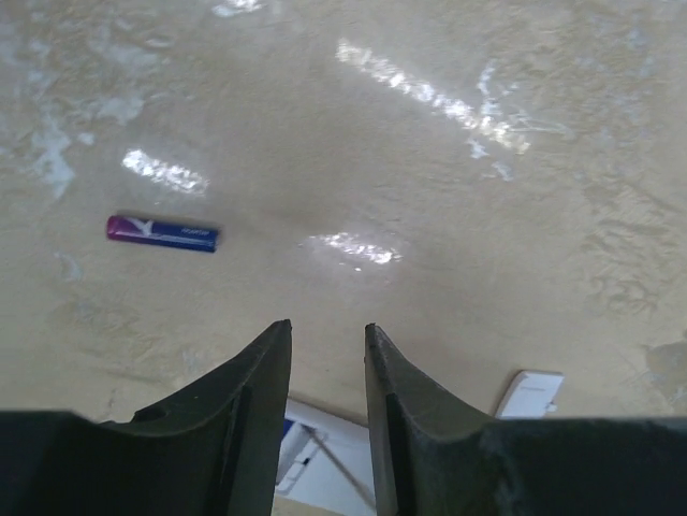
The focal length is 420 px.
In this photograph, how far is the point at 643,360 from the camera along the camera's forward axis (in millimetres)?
256

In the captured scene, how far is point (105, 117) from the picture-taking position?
0.157 metres

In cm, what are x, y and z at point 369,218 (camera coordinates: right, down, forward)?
(0.9, -1.9, 19.0)

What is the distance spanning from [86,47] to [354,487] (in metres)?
0.247

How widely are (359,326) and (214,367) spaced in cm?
7.6

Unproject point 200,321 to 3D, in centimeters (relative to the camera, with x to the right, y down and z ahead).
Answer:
(-7.2, 2.9, 19.9)

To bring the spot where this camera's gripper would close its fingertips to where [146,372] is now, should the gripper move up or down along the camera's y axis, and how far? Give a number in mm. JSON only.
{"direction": "down", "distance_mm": 31}

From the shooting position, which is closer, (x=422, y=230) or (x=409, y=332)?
(x=422, y=230)

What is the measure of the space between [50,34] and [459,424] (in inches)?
6.98

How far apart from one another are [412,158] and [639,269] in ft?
0.478

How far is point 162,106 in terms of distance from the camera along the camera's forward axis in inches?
6.22

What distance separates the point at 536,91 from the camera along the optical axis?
176 mm

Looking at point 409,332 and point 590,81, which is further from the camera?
point 409,332

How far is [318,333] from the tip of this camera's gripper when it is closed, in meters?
0.066

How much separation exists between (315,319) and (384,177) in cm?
7.7

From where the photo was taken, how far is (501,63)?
169mm

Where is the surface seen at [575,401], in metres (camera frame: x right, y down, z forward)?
(0.143, 0.089, 0.263)

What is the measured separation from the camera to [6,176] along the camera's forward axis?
16.0cm

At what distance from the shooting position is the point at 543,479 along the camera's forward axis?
31mm

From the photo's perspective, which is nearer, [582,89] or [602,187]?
[582,89]

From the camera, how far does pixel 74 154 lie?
16.0 centimetres

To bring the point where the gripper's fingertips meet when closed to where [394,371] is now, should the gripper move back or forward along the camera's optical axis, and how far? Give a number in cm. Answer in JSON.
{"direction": "back", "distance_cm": 5.0}

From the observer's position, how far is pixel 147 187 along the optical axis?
0.170 metres

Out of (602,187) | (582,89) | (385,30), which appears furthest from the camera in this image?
(602,187)

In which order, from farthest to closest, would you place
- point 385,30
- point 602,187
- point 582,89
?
point 602,187 → point 582,89 → point 385,30

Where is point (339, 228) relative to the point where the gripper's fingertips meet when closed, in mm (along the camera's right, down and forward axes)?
(3, -39, 41)

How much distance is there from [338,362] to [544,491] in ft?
0.644
